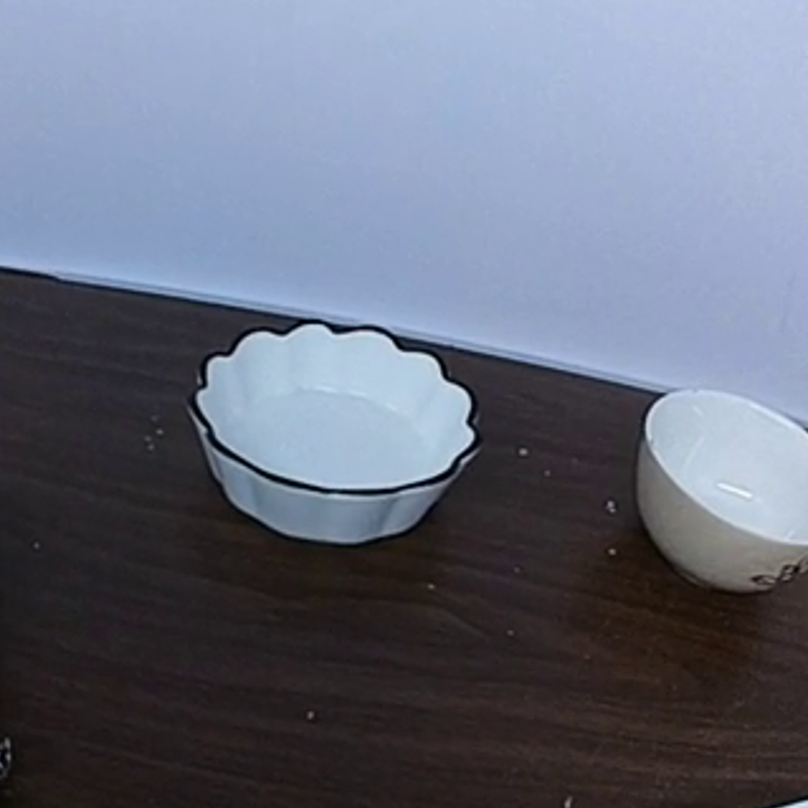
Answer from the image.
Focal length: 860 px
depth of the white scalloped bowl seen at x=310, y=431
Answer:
0.450 meters
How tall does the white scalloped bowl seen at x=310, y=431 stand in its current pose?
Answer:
0.044 meters
